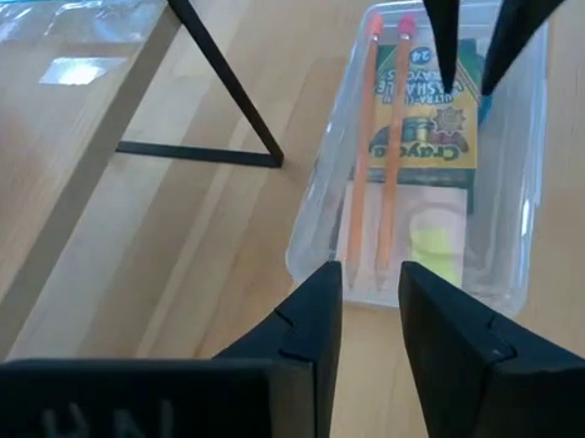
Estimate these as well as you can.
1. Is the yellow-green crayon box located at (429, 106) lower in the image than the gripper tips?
no
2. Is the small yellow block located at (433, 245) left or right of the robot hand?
right
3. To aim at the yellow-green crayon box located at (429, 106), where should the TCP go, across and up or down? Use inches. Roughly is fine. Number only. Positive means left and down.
[-2, -1]
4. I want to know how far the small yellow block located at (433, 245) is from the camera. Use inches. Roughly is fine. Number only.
10
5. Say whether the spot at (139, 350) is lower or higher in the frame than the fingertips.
lower
